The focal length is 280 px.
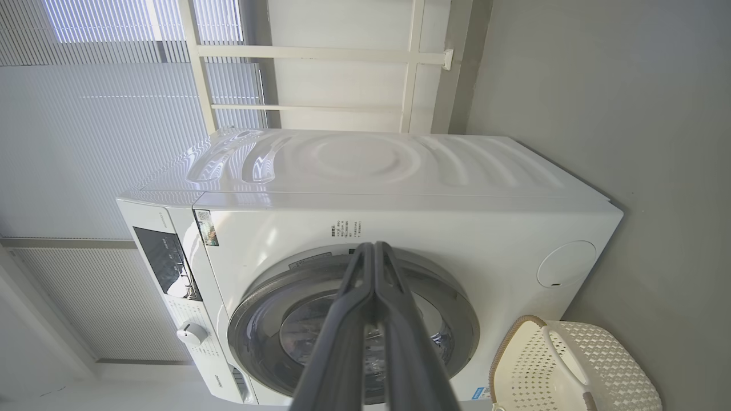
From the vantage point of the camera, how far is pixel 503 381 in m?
0.590

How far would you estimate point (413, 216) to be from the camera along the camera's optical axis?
0.400 meters

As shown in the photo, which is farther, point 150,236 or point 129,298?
point 129,298

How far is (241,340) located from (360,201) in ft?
1.022

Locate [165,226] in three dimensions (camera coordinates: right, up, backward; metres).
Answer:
(-0.304, -0.031, -0.411)

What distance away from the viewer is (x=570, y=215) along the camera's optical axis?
40.5cm

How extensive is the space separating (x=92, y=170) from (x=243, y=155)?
1211mm

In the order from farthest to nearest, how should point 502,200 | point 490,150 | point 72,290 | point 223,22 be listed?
1. point 72,290
2. point 223,22
3. point 490,150
4. point 502,200

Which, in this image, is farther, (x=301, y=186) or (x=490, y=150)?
(x=490, y=150)

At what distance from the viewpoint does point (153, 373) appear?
179.8 centimetres

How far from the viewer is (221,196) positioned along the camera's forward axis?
417 mm

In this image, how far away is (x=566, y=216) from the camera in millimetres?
405

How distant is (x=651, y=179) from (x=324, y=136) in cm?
58.5

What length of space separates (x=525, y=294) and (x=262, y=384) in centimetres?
53.0

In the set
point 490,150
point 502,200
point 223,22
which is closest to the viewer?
point 502,200

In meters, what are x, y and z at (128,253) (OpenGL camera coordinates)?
(-1.250, -0.245, -1.408)

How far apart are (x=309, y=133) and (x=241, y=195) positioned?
11.13 inches

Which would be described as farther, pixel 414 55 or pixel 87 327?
pixel 87 327

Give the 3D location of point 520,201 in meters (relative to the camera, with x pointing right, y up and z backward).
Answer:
(0.239, 0.008, -0.429)

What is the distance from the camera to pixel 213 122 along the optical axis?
1.025 m

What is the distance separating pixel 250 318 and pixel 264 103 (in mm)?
892

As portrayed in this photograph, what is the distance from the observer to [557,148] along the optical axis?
1.918 feet

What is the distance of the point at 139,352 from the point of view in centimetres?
179.4
